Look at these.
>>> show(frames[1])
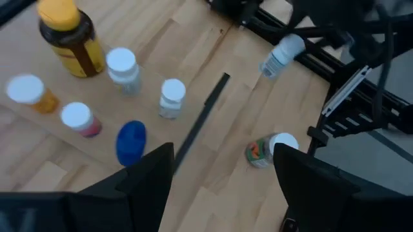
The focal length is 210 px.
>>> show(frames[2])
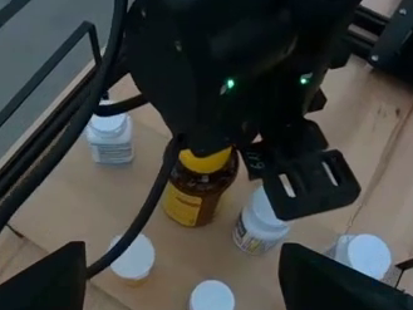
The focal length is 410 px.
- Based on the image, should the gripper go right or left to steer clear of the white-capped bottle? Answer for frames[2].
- Right
